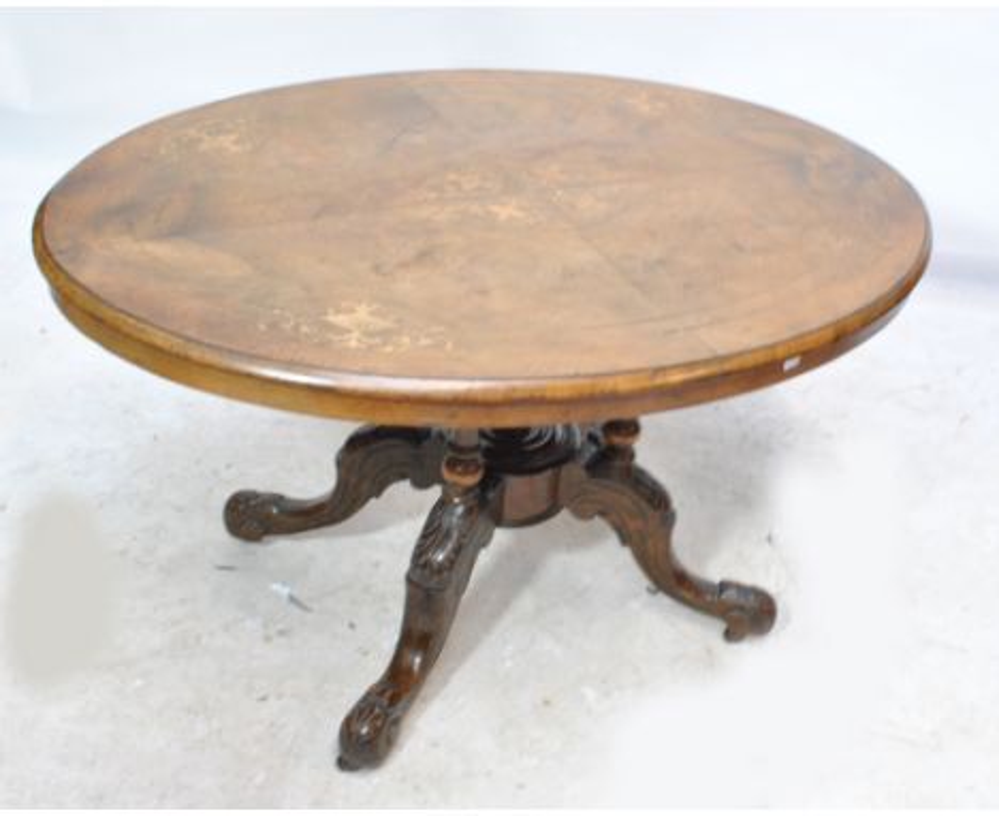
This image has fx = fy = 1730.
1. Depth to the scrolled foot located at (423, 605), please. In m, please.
2.53 m
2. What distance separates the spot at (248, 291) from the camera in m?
2.15 m
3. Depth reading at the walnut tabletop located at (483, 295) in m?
2.16 m
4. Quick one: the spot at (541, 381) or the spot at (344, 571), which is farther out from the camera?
the spot at (344, 571)
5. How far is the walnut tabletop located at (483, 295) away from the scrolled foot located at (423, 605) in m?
0.57 m
